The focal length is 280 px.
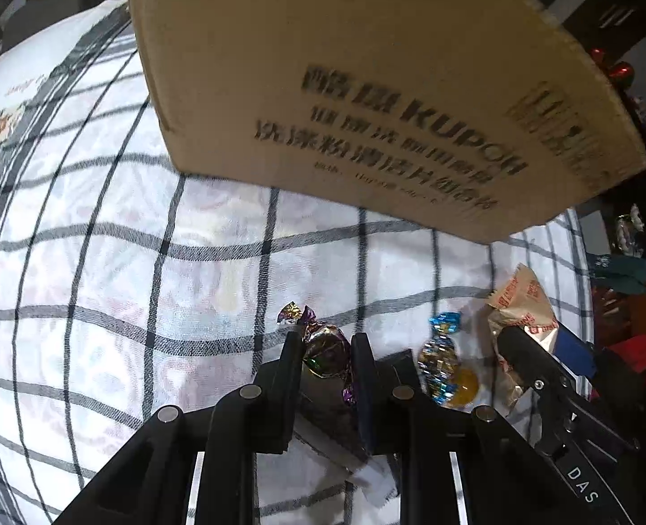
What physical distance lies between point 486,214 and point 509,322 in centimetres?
6.8

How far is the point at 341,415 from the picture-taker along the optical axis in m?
0.136

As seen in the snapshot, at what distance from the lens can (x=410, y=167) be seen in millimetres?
121

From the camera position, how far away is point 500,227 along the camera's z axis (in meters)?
0.158

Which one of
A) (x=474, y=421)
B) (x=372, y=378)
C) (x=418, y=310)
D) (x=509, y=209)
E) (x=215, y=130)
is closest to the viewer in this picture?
(x=474, y=421)

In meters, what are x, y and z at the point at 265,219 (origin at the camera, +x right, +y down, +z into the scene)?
(-0.033, -0.025, 0.157)

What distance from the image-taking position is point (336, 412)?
0.445 ft

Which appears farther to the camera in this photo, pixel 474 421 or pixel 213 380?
pixel 213 380

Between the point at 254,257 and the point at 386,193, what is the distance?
81mm

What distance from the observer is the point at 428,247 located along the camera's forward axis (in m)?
0.181

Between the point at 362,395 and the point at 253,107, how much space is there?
0.111 m

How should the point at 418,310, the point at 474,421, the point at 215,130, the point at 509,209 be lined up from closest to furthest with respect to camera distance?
the point at 474,421 < the point at 215,130 < the point at 509,209 < the point at 418,310

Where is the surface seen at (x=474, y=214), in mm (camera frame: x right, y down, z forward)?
(93, -30, 150)

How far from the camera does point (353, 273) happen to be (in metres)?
0.162

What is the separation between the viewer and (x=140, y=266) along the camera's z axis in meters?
0.131

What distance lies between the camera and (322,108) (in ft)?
0.308

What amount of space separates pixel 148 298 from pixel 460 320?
19.7 centimetres

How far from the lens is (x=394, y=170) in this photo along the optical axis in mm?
126

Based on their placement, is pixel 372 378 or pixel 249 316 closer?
pixel 372 378

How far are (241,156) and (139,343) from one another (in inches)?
4.47

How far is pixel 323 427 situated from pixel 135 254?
0.457ft

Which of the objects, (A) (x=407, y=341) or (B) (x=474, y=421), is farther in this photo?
(A) (x=407, y=341)

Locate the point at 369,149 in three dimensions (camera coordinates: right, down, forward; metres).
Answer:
(0.020, -0.050, 0.114)
